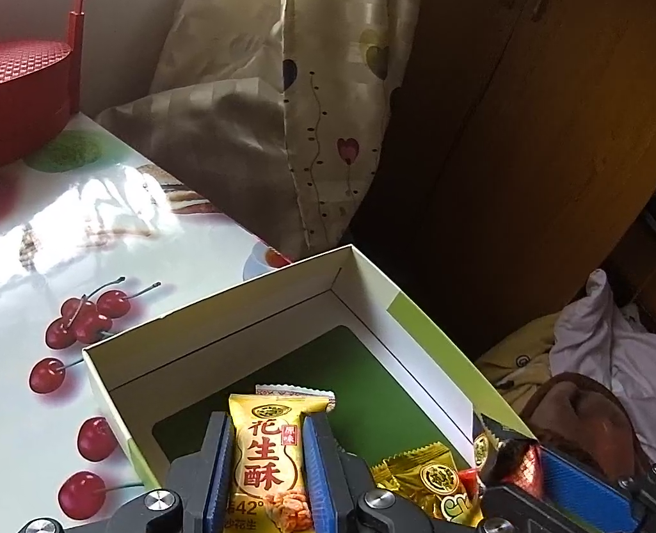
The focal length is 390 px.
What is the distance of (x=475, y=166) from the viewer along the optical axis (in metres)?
0.770

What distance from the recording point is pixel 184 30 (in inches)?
19.60

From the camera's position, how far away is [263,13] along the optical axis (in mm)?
525

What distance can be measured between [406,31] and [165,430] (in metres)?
0.581

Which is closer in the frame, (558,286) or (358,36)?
(358,36)

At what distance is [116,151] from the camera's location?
0.925 feet

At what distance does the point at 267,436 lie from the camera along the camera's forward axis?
0.376 ft

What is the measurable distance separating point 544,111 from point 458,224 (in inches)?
12.76

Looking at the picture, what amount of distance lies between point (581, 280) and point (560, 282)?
2.00 inches

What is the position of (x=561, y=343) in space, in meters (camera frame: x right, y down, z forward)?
(0.518, 0.143, 0.740)

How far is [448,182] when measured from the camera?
81.3cm

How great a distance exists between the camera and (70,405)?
131mm

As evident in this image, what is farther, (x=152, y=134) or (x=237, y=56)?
(x=237, y=56)

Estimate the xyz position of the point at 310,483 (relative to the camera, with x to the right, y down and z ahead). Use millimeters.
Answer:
(-3, 58, 94)

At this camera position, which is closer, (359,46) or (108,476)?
(108,476)

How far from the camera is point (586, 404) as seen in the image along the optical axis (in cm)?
62.9

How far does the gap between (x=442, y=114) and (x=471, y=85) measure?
0.091 metres

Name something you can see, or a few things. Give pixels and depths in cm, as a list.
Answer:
- open box (203, 337): 16.6 cm
